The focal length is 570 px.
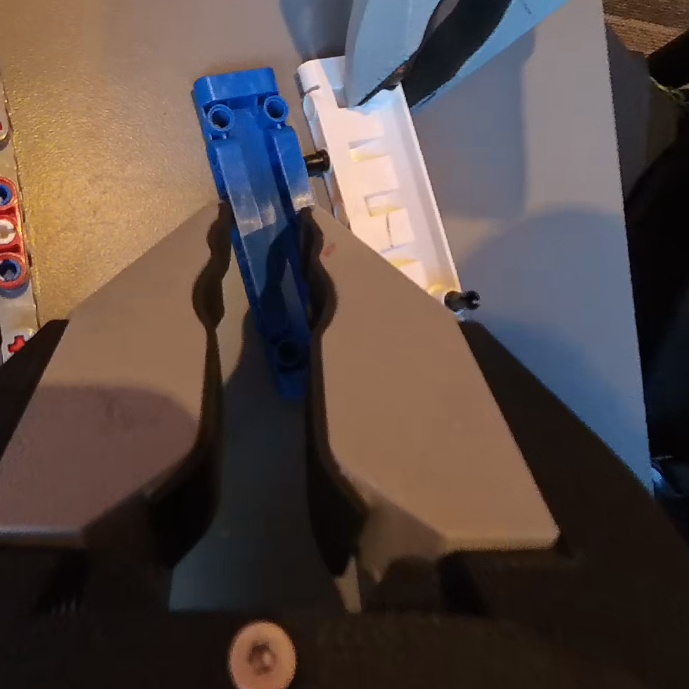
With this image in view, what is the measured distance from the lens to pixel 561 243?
203 millimetres

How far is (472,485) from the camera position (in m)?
0.075

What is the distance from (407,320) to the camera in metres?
0.097

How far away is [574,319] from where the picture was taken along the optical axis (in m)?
0.205

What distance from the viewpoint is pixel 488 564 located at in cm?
6.8

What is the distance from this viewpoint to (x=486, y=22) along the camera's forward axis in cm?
14.0

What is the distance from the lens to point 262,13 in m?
0.151

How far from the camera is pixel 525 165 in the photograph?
0.196m
